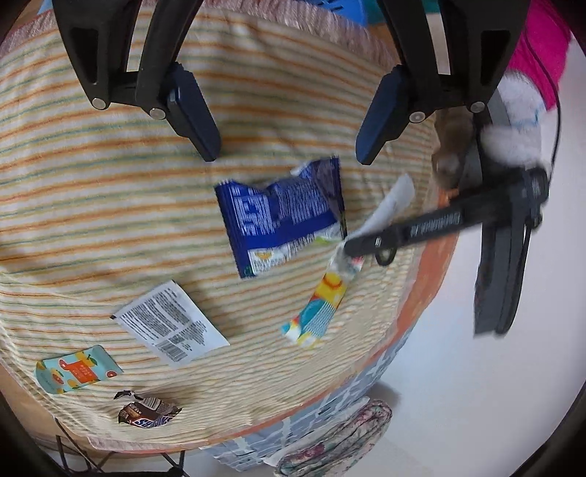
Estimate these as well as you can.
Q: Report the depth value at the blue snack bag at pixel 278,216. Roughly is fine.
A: approximately 0.12 meters
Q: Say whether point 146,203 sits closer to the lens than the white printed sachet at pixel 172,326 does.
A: yes
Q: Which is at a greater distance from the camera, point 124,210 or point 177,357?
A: point 177,357
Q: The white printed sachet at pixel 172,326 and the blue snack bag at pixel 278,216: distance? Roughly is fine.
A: approximately 0.11 meters
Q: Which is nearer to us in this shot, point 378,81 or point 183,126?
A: point 183,126
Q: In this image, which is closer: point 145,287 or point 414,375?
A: point 145,287
